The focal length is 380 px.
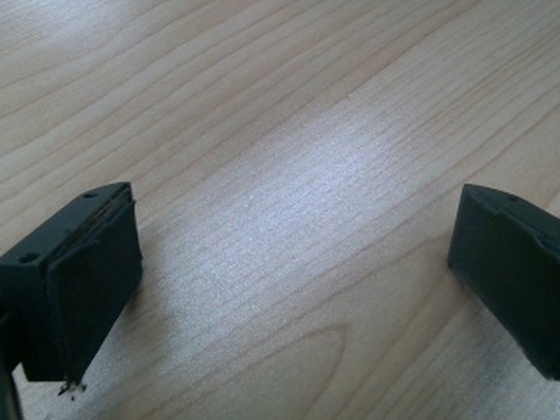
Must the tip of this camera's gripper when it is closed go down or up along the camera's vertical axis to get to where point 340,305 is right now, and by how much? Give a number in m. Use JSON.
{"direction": "down", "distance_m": 0.023}

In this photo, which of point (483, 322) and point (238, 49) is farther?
point (238, 49)

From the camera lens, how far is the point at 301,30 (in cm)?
13.9

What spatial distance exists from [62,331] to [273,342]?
5.0 centimetres

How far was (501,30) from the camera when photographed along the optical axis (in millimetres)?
145

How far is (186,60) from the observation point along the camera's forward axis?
13.1 centimetres

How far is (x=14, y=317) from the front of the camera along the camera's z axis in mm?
61

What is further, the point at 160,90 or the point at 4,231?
the point at 160,90

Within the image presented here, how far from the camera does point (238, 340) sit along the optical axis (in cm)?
9.6

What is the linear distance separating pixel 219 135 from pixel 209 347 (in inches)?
2.48

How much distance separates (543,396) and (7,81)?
18.2 cm

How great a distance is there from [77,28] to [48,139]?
47mm

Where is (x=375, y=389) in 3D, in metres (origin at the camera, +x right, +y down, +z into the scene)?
(0.023, 0.044, 0.093)

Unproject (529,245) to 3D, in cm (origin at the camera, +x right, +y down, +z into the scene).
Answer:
(4.6, 0.7, 7.0)

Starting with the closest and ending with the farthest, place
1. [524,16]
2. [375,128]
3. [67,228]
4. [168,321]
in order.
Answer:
[67,228] < [168,321] < [375,128] < [524,16]

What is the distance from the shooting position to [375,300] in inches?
4.02

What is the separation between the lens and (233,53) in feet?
0.44

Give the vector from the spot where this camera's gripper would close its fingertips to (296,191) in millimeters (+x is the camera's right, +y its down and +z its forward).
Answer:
(-2, -8, 2)

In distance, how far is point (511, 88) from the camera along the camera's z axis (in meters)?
0.13

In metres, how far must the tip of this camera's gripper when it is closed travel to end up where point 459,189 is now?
0.05

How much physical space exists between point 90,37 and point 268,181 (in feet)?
0.28

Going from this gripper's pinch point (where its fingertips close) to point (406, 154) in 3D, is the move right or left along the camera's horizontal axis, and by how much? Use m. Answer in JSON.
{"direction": "right", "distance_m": 0.033}

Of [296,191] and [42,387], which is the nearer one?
[42,387]

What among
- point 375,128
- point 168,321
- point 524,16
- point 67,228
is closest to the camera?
point 67,228

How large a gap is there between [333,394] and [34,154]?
0.360ft

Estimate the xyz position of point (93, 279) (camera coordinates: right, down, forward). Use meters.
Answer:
(-0.036, 0.013, 0.071)

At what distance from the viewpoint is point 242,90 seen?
127 mm
